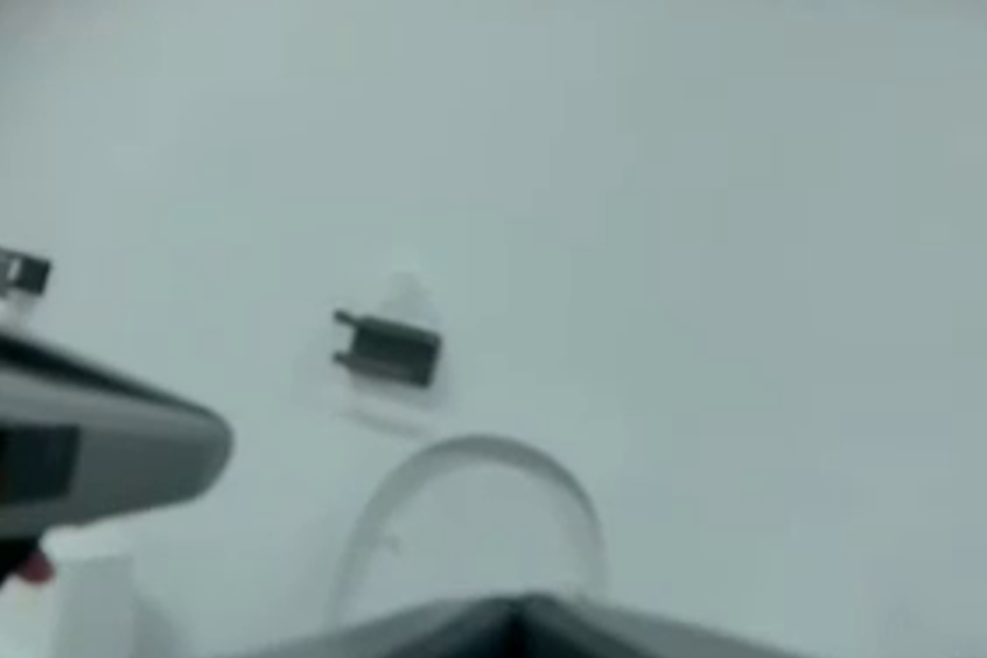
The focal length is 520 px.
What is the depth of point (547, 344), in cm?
89.0
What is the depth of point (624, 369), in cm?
86.3
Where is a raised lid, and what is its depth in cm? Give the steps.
Location: (470, 509)
Edges: (352, 536), (592, 508)
Size in the image = √((592 − 352)² + (536 − 508)²) = 242 px
Actual size ≈ 32.4 cm
Distance from the camera = focal length × actual size / size in the image = 520 × 32.4 / 242 = 69.6 cm
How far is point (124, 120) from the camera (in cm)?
115.7
